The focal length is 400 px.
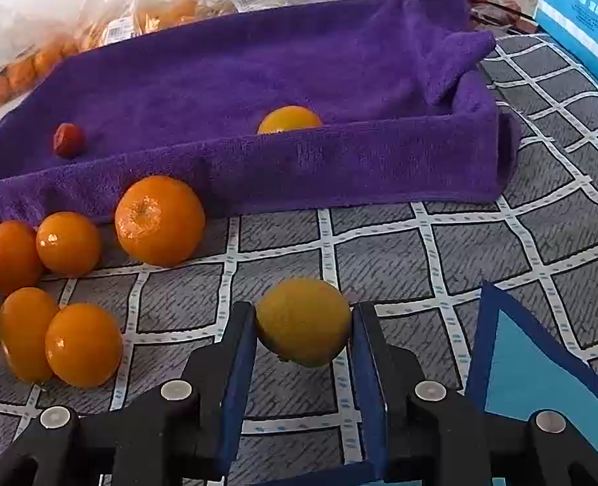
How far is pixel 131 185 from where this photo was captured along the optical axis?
179 mm

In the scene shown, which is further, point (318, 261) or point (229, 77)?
point (229, 77)

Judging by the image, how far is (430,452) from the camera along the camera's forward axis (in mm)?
64

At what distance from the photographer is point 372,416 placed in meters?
0.077

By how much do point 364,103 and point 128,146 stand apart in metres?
0.154

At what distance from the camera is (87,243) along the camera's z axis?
171mm

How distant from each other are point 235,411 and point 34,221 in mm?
183

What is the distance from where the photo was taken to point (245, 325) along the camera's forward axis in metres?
0.102

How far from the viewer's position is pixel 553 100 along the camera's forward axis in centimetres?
21.3

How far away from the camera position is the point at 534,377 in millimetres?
115

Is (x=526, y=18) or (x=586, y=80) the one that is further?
(x=526, y=18)

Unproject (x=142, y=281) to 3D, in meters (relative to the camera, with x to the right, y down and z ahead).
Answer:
(-0.070, 0.018, 0.172)

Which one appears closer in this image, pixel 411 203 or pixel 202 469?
pixel 202 469

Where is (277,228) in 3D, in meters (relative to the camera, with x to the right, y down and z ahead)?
(-0.010, -0.006, 0.183)

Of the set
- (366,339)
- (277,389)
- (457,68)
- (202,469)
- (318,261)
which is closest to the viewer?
(202,469)

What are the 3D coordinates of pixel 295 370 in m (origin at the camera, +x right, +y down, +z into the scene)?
(-0.001, 0.044, 0.134)

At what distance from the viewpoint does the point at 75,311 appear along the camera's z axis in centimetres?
13.5

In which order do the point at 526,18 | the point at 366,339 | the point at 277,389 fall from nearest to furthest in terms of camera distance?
the point at 366,339
the point at 277,389
the point at 526,18

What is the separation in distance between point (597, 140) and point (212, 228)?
0.700 ft

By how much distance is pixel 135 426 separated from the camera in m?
0.063

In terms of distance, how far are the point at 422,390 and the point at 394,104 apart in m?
0.188

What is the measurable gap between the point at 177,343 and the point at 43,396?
65mm

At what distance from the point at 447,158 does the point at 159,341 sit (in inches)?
5.59
